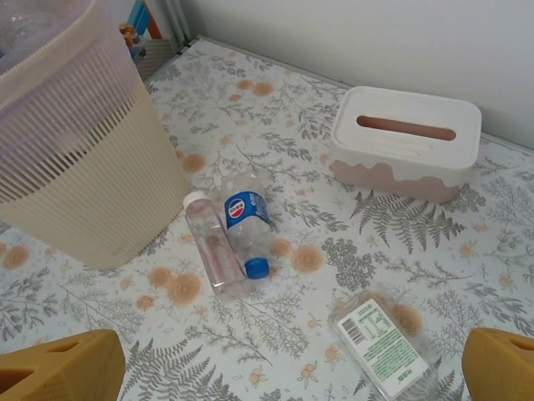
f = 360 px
Query: Which way, right or left in the image, would the blue-capped Pepsi bottle seen at (245, 222) be shoved if the green-labelled bottle seen at (385, 349) were pushed straight into it?
Result: left
Query: After mirroring the image left-to-right, would the green-labelled bottle seen at (385, 349) sit to the left or right of the blue-capped Pepsi bottle seen at (245, 222)?
Result: left
Query: Which of the green-labelled bottle seen at (385, 349) or the blue-capped Pepsi bottle seen at (245, 222) sits with a smaller gap to the image's lower border?
Result: the green-labelled bottle
Query: Suppose the bin seen at (72, 172) gets nudged to the left in the picture; would it end up more centred?
Result: no
